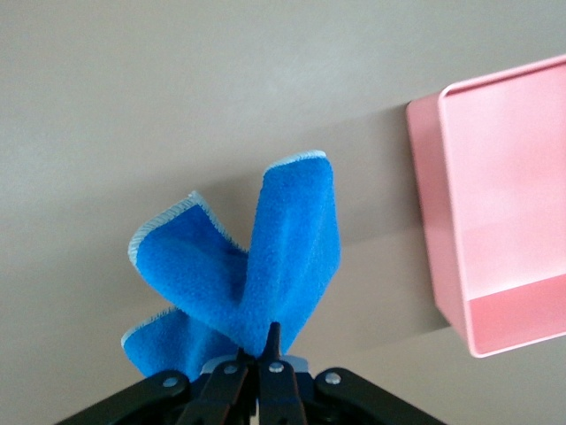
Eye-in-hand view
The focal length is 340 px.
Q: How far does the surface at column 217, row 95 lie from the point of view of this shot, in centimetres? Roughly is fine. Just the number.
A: 41
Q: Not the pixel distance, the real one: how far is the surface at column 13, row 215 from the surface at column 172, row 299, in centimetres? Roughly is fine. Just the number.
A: 40
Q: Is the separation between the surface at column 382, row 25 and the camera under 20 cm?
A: No.
